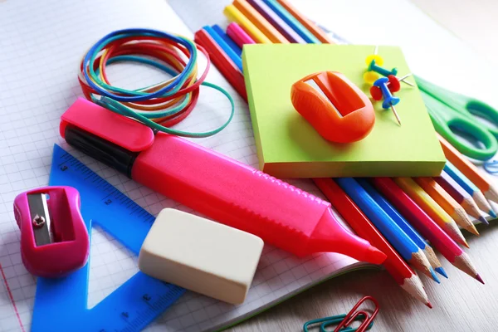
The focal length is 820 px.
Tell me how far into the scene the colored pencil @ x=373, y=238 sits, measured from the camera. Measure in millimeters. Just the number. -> 274
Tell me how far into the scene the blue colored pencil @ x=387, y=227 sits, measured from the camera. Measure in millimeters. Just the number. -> 274
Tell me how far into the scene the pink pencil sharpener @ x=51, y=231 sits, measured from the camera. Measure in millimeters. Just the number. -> 255
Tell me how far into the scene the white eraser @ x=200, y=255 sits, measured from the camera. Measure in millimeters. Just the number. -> 249
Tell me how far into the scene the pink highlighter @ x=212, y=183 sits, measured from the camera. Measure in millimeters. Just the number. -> 272
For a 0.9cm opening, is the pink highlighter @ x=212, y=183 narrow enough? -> No
